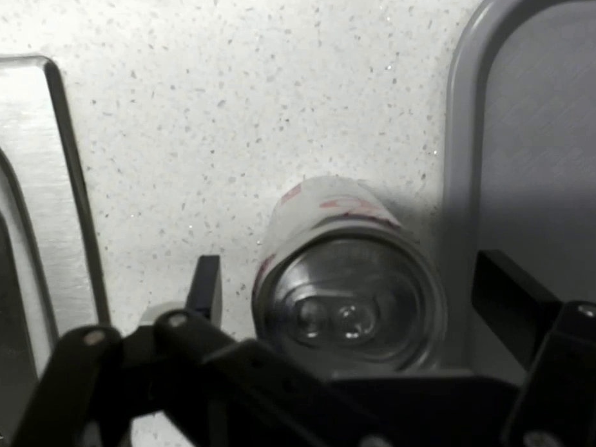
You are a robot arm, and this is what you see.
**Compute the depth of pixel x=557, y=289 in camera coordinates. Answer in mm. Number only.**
239

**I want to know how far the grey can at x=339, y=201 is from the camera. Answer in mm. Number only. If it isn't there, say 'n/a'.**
169

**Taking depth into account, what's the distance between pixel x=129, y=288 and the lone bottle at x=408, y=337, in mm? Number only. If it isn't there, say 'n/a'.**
n/a

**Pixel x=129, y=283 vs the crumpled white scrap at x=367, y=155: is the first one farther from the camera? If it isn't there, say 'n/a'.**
n/a

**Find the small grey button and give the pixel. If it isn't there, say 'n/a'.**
n/a

